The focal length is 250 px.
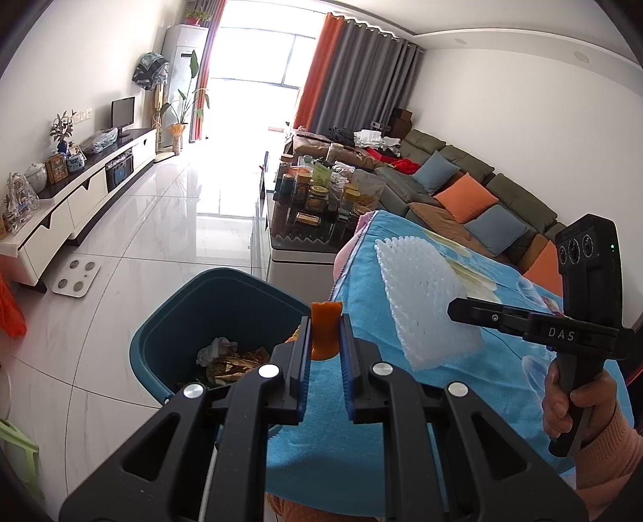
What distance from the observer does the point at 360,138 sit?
8.880ft

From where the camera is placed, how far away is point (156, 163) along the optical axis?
82.61 inches

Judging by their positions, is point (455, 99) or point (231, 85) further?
point (231, 85)

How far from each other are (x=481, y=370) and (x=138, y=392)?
0.98 meters

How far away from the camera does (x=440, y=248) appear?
42.8 cm

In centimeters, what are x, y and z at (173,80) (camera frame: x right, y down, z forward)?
(-173.9, -205.4, 186.9)

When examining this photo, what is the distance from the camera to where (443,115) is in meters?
2.47

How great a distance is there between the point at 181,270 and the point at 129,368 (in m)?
0.61

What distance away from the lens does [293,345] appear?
0.318ft

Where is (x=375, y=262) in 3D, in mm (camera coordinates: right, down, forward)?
(68, 4, 328)

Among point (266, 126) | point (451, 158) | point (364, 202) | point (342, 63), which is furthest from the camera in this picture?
point (266, 126)

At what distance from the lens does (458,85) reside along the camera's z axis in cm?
215.0

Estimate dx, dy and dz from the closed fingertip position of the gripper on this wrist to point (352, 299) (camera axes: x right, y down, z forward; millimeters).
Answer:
(29, 8, 130)

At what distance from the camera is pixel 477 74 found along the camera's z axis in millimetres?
1824

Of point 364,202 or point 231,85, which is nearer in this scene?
point 364,202

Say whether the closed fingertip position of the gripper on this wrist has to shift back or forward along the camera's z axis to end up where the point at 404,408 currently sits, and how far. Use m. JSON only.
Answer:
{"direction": "back", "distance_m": 0.072}

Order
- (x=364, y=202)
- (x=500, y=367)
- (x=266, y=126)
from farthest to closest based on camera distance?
(x=266, y=126) > (x=364, y=202) > (x=500, y=367)

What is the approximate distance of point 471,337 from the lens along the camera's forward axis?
0.18m

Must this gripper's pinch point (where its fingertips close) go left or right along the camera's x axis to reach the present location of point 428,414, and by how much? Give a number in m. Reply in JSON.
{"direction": "right", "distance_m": 0.033}

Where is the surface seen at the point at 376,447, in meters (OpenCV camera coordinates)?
(0.037, 0.136, 0.138)

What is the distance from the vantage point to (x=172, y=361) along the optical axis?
26.9cm

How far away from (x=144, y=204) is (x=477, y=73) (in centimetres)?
359.2

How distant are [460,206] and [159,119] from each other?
3.19 metres

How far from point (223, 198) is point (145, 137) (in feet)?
3.72

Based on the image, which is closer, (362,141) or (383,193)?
(383,193)

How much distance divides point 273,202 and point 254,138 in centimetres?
285.3

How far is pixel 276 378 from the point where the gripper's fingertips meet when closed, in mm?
57
